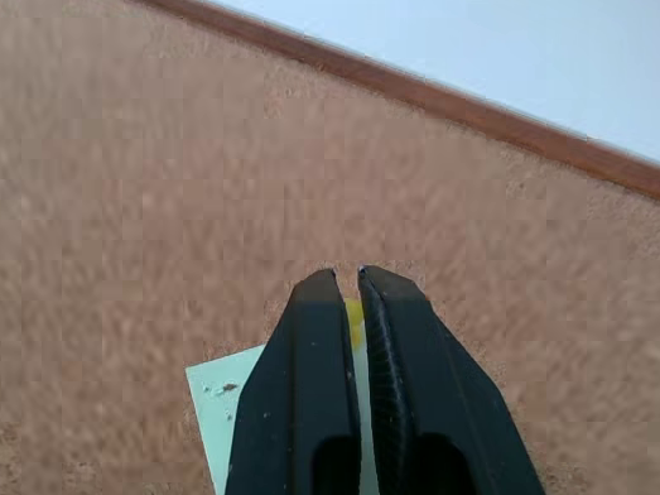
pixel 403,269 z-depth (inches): 5
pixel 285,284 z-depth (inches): 5
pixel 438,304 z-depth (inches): 5
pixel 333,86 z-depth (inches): 8
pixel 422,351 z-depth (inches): 3
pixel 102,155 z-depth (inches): 6
